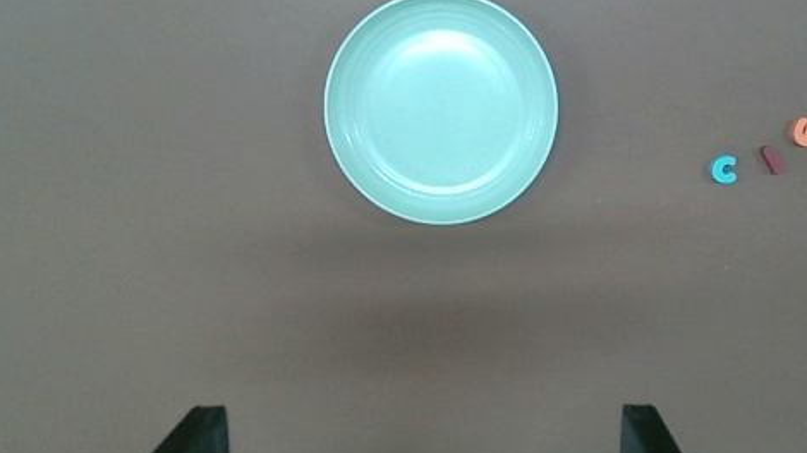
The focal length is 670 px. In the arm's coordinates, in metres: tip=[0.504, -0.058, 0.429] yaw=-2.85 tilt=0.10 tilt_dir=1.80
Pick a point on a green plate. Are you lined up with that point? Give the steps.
Green plate: at (442, 100)
Where the gripper would land: (460, 149)
Offset right in the picture ≈ -0.014 m
Offset up in the picture ≈ 0.044 m
Picture right, in the arm's axes = (cos(yaw), sin(yaw)) = (cos(-2.85), sin(-2.85)) = (-0.958, -0.287)
Picture up, in the arm's axes = (-sin(yaw), cos(yaw)) = (0.287, -0.958)
Move = offset right * picture right + offset up * picture up = -0.014 * (-0.958, -0.287) + 0.044 * (0.287, -0.958) = (0.026, -0.038) m
Goal = tip + move = (0.504, -0.058) + (0.026, -0.038) = (0.530, -0.096) m
Distance to move = sqrt(0.026^2 + (-0.038)^2) = 0.046 m
Lined up (within 0.02 m)? 0.046 >= 0.02, so no
